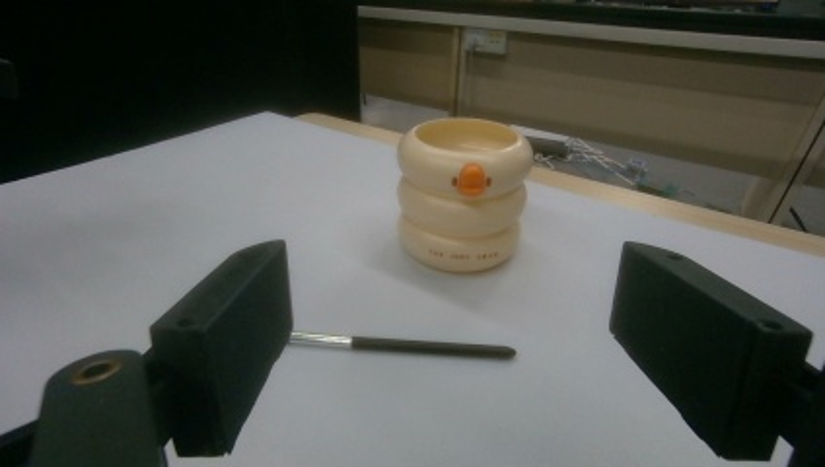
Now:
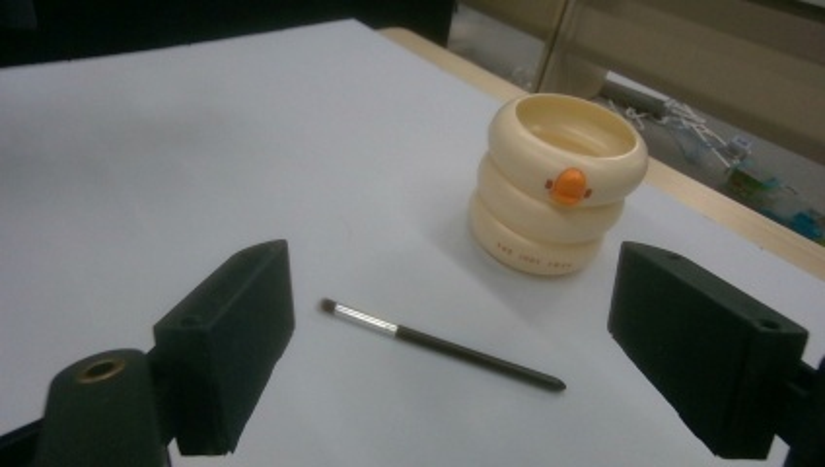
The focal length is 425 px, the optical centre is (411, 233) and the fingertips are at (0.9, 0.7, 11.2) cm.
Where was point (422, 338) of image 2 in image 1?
[377, 343]
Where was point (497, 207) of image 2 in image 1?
[420, 219]
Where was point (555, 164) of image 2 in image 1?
[456, 164]
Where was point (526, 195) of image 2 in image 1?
[441, 199]
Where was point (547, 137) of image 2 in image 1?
[446, 147]
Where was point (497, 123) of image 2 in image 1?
[402, 147]
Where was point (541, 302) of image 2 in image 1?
[481, 293]
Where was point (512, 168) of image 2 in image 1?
[423, 179]
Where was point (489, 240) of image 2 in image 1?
[421, 251]
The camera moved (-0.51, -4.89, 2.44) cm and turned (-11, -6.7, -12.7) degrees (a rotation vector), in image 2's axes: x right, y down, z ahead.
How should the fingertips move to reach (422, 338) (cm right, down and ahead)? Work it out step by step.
Match in image 1: (377, 343)
Lens distortion: small
With the camera's turn undone = (377, 343) rotated by (11, 6.7, 12.7) degrees = (413, 255)
Disparity in y = 255 - 338 = -83 px
Pixels from centre = 255 - 233 = 22 px
Depth = (focal length · move down - pixels from centre · move ahead) / disparity = (425 · (-4.89) - 22 · 2.44) / (-83) = (-2078.25 - 53.68) / (-83) = -2131.93 / (-83) = 25.7 cm
Right of the camera = (x - centre x) · depth / focal length = (422 - 411) · 25.7 / 425 = 0.7 cm
Down from the camera = (y - centre y) · depth / focal length = (338 - 233) · 25.7 / 425 = 6.3 cm
Offset = (right, down, depth) - fingertips = (0.7, 6.3, 25.7) - (0.9, 0.7, 11.2) = (-0.2, 5.6, 14.5) cm
Between the fingers? no
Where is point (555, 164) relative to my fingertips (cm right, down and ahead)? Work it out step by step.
Match in image 1: (456, 164)
Lens distortion: small
With the camera's turn undone = (456, 164) rotated by (11, 6.7, 12.7) degrees = (535, 93)
Disparity in y = 93 - 164 = -71 px
Pixels from centre = 93 - 233 = -140 px
Depth = (focal length · move down - pixels from centre · move ahead) / disparity = (425 · (-4.89) - (-140) · 2.44) / (-71) = (-2078.25 - (-341.6)) / (-71) = -1736.65 / (-71) = 24.5 cm
Right of the camera = (x - centre x) · depth / focal length = (555 - 411) · 24.5 / 425 = 8.3 cm
Down from the camera = (y - centre y) · depth / focal length = (164 - 233) · 24.5 / 425 = -4.0 cm
Offset = (right, down, depth) - fingertips = (8.3, -4.0, 24.5) - (0.9, 0.7, 11.2) = (7.4, -4.7, 13.3) cm
Between the fingers? no
